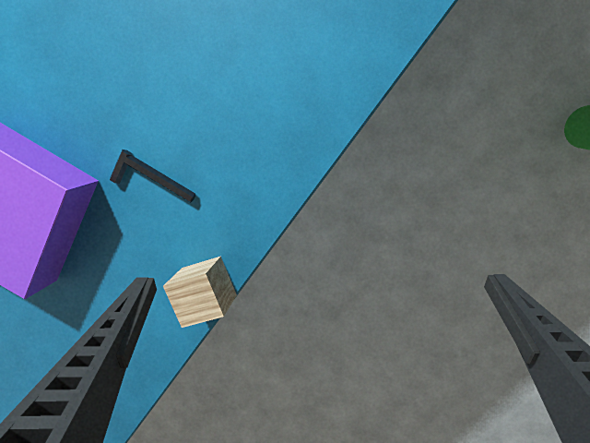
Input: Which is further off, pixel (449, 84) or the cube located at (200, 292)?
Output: pixel (449, 84)
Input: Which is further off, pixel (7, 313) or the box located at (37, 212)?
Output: pixel (7, 313)
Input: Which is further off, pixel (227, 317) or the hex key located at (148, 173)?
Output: pixel (227, 317)
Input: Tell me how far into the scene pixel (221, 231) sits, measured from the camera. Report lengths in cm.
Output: 34
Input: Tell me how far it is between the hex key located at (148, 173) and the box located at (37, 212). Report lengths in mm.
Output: 87
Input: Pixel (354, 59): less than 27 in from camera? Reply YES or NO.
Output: YES
